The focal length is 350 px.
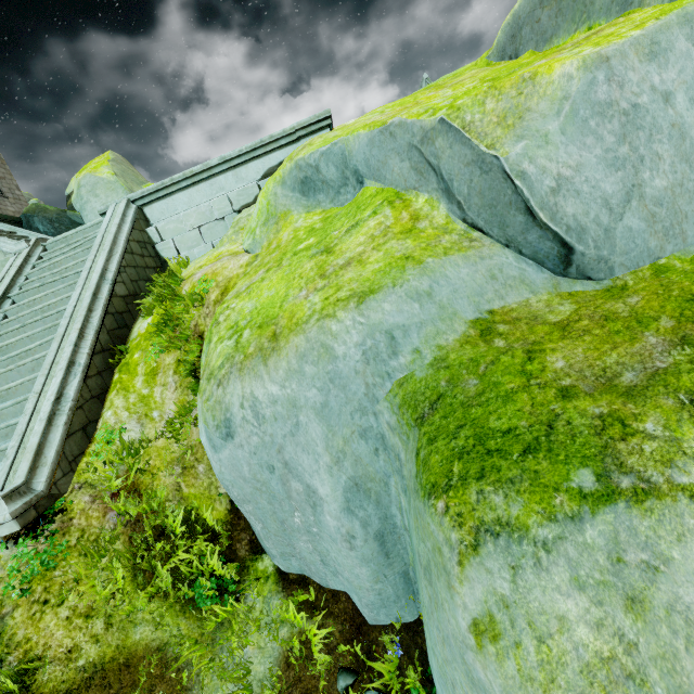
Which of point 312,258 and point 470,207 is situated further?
point 312,258

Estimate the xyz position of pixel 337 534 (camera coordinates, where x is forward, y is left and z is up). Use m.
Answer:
(3.10, 0.08, -1.67)

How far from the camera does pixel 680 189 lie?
260 cm

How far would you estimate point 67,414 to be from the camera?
4793 millimetres

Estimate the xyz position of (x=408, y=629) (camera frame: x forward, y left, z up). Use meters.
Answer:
(3.32, -0.59, -2.70)

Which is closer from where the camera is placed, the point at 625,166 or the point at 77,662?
the point at 625,166

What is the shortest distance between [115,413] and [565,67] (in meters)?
6.57

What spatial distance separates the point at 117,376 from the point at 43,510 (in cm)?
220

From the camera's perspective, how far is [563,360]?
237 cm

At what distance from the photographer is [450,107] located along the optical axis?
3.32m

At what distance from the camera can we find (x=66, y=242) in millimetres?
8648

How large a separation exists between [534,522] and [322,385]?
1807 millimetres

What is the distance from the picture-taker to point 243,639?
3.41 m

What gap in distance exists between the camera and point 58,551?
3801mm

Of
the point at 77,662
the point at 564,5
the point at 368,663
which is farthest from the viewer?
the point at 564,5

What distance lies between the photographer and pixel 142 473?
180 inches

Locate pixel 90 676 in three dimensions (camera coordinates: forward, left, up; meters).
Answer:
(3.23, 2.39, -3.06)

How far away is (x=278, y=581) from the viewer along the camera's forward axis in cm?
391

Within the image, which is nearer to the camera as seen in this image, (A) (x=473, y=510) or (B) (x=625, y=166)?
(A) (x=473, y=510)

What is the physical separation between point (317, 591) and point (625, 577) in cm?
309

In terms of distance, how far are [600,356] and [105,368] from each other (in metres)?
6.60

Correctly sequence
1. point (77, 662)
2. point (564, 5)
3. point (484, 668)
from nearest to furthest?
point (484, 668) → point (77, 662) → point (564, 5)

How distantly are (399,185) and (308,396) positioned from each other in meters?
2.80
